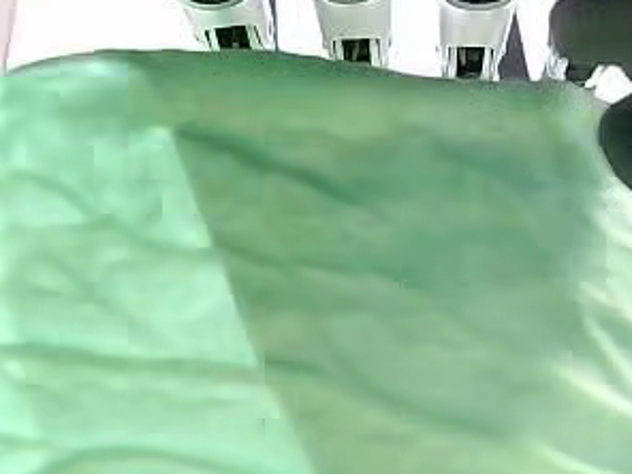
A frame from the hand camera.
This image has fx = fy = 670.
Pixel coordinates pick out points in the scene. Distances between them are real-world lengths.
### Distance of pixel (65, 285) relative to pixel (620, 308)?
9.3cm.

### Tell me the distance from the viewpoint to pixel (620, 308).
11.1cm.

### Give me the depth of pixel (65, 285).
11.6cm.

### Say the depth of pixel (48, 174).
12.0cm.

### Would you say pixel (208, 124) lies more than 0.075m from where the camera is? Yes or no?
Yes.

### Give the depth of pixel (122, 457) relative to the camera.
10.9cm.

